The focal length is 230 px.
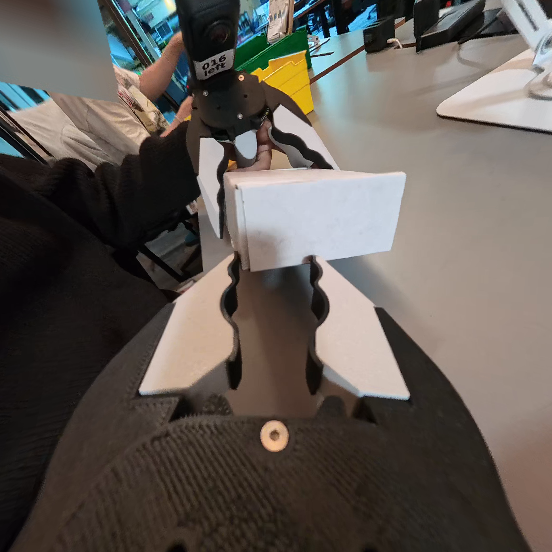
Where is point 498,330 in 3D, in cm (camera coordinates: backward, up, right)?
(-14.2, -3.4, 13.7)

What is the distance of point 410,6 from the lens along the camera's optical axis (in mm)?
1893

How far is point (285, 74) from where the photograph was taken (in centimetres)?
46.5

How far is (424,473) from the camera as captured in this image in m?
0.045

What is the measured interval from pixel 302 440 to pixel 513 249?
210mm

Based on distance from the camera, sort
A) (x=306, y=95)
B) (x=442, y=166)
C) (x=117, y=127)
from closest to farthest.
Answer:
(x=442, y=166)
(x=306, y=95)
(x=117, y=127)

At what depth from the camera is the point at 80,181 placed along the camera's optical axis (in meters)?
0.356

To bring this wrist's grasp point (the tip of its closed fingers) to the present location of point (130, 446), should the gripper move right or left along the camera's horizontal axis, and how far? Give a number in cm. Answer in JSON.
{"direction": "left", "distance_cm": 3.2}

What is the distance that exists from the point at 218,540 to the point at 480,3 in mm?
818

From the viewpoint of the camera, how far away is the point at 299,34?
0.743 m

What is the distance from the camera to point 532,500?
10.1 cm

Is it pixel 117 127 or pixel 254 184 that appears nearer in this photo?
pixel 254 184

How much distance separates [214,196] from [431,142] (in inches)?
10.58

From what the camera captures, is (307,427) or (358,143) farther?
(358,143)

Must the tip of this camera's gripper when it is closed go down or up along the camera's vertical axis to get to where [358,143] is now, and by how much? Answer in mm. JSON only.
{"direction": "up", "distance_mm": 189}

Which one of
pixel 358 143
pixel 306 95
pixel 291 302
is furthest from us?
pixel 306 95

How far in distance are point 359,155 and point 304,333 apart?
0.279m

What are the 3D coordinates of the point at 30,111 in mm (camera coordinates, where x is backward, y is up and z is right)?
(-866, 614, -918)

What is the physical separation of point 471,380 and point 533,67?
39.7 cm

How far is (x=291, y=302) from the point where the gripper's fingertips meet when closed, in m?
0.083

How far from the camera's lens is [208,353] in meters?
0.072

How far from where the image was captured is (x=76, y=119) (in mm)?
735

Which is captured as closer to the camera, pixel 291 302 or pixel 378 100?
pixel 291 302

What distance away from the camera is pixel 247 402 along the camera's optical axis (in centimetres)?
18.1

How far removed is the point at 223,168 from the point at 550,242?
272mm

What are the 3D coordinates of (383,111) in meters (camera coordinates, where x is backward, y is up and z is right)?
(-0.386, 0.274, 0.179)

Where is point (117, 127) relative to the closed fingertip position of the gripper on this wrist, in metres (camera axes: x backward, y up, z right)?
(-0.611, 0.476, -0.524)
